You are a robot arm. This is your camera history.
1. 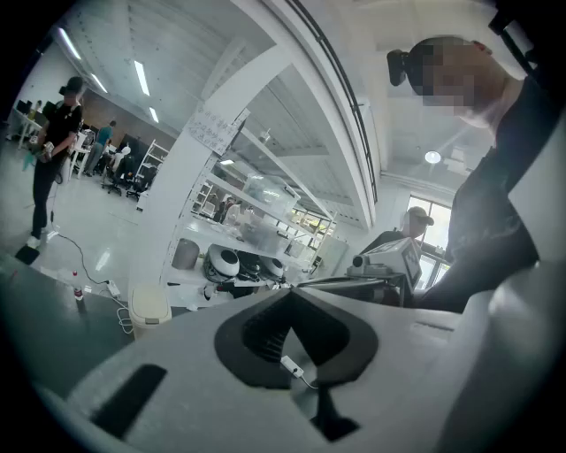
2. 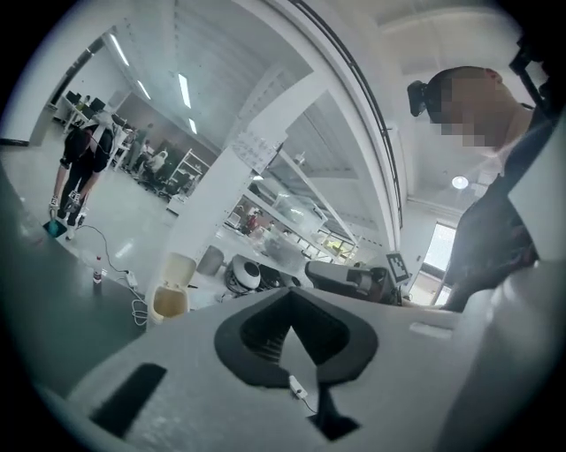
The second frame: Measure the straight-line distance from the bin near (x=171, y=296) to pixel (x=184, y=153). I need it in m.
5.66 meters
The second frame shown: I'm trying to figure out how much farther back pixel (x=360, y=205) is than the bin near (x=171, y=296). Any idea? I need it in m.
2.55 meters
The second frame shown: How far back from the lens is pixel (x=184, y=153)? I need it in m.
4.06 meters
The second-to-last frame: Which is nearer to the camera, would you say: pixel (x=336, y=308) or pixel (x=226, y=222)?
pixel (x=336, y=308)
